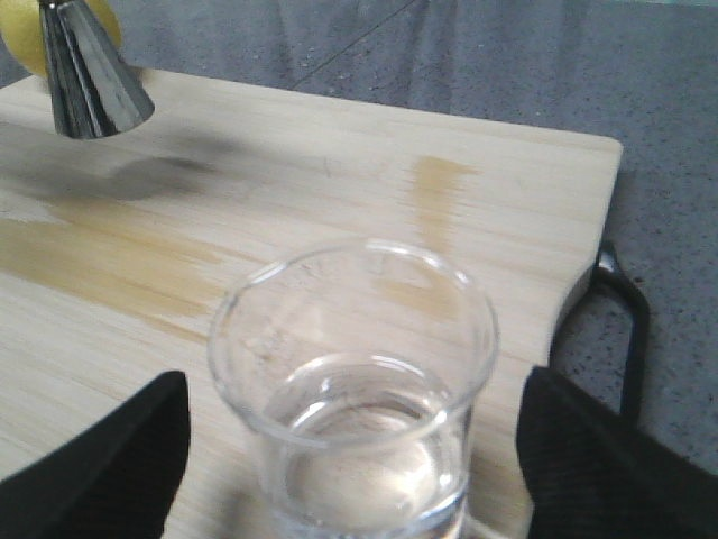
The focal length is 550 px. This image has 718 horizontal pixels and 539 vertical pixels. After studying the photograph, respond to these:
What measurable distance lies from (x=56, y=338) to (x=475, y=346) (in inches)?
5.17

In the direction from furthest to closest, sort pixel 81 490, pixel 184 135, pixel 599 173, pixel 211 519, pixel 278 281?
pixel 184 135 > pixel 599 173 > pixel 278 281 > pixel 211 519 > pixel 81 490

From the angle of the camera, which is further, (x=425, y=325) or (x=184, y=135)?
(x=184, y=135)

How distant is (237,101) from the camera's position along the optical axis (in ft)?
1.061

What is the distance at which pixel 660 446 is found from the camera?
0.274ft

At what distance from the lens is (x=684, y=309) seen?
0.200 metres

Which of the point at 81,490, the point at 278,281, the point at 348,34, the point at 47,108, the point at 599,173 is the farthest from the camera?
the point at 348,34

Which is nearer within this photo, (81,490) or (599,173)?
(81,490)

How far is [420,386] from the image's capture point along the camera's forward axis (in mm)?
152

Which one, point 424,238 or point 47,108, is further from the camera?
point 47,108

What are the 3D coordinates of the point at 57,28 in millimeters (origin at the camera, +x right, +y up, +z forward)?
(-112, 84, 203)

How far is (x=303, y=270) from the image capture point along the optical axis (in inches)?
7.80

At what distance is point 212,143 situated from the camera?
0.928ft

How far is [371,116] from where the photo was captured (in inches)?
11.84

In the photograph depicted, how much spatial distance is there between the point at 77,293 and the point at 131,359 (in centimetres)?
4.4

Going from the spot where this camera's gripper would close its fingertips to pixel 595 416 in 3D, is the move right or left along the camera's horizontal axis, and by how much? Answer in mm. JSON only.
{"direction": "right", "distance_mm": 38}

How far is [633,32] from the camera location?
17.67 inches

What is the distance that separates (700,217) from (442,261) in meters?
0.129

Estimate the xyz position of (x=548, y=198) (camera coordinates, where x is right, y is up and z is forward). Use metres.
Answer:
(0.077, 0.025, 0.229)

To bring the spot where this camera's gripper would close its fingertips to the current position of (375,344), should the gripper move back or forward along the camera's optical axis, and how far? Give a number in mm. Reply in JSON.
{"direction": "forward", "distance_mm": 51}

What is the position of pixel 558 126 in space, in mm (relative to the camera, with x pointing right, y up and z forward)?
(114, 77, 323)

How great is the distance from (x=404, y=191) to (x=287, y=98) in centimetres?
12.5

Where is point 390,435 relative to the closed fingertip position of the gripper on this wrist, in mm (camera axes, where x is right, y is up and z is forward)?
(6, -11, 16)

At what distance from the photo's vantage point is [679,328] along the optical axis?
0.193 meters

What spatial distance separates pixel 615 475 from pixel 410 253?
5.16 inches

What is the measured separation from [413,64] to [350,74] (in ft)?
0.163

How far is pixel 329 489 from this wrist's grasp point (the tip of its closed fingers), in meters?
0.026
